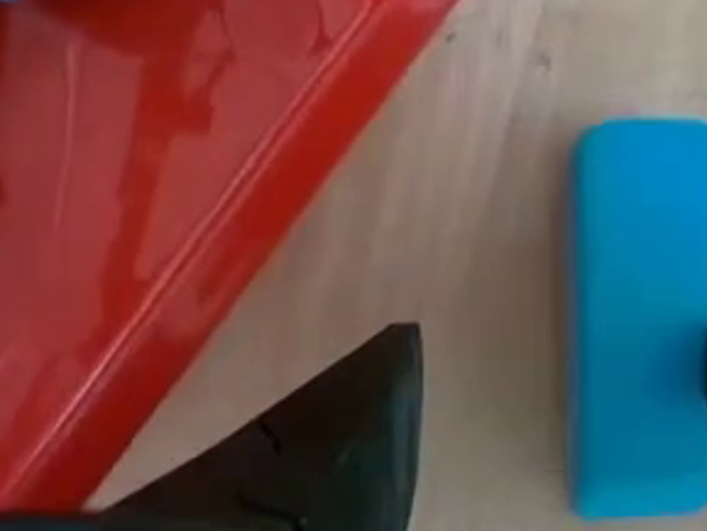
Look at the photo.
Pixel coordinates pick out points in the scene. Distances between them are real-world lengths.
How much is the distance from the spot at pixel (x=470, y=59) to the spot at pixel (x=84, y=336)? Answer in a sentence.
The real-world distance between the spot at pixel (x=470, y=59) and the spot at pixel (x=84, y=336) is approximately 7 centimetres.

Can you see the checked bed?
No

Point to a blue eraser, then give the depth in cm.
(x=647, y=311), 10 centimetres

